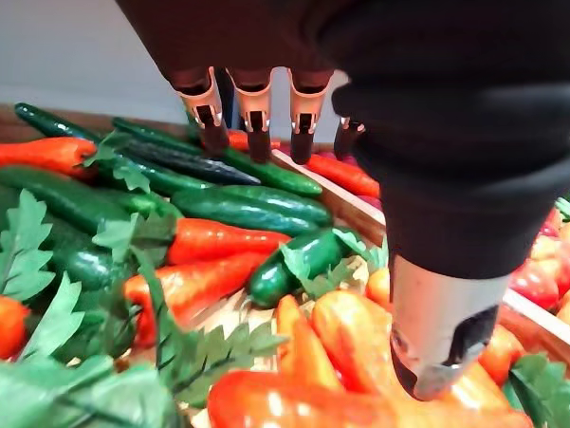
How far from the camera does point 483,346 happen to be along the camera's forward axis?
0.237 ft

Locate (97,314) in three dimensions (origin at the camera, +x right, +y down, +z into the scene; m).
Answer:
(-0.088, 0.047, 0.133)

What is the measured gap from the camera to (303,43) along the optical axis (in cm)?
6.6

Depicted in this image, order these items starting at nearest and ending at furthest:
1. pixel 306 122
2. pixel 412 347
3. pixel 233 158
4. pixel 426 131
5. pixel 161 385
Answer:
pixel 426 131 → pixel 412 347 → pixel 161 385 → pixel 306 122 → pixel 233 158

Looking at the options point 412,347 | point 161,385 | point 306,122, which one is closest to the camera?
point 412,347

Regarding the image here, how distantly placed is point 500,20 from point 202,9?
0.206 feet

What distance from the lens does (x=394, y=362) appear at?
0.286 feet

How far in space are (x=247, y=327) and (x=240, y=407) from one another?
0.061 meters

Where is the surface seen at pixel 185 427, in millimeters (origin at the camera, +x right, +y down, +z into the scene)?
(-37, 78, 102)

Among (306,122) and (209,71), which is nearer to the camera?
(209,71)

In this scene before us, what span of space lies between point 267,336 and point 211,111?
12.3 centimetres

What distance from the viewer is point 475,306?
0.065 meters

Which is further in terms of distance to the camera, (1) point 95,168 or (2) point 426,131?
(1) point 95,168

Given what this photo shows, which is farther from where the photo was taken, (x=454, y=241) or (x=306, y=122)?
(x=306, y=122)

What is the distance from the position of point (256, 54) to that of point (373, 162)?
0.051 meters

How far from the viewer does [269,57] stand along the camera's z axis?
0.288 feet

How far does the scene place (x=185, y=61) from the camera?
0.092 meters

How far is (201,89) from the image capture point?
0.127 m

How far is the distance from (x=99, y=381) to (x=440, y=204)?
4.74 inches

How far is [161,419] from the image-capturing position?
9.7 cm

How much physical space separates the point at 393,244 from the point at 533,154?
0.106 ft

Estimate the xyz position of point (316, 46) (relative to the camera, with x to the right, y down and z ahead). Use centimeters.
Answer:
(0.7, -3.5, 6.2)

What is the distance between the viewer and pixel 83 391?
95 mm
